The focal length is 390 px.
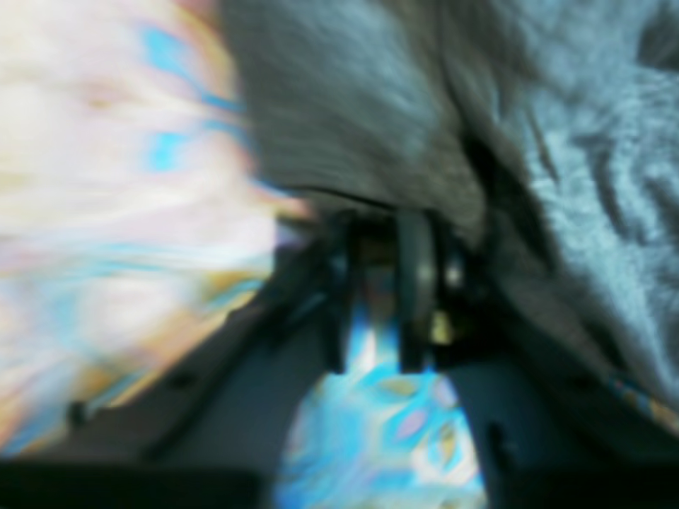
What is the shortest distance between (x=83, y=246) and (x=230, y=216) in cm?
4.9

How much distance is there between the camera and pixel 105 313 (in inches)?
5.81

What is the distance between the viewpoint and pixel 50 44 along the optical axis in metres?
0.137

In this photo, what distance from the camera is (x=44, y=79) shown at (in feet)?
0.453

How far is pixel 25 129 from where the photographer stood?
0.455 feet

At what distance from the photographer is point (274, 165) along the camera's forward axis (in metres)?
0.142

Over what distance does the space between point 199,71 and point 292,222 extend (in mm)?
62

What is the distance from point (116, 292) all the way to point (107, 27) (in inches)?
3.53

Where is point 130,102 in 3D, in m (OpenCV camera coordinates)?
(-0.070, -0.052, 0.142)

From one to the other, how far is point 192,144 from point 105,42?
0.136 ft

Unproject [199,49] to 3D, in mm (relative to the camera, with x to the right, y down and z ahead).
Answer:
(-48, -72, 143)

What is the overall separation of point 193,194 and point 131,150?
2.4 cm

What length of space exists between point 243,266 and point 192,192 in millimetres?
32

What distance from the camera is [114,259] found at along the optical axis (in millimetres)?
146

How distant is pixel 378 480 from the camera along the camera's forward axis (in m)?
0.165

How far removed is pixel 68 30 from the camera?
0.138 metres

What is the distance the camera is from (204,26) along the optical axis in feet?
0.468

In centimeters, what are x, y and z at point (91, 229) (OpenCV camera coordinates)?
(-8.4, -0.9, 14.4)
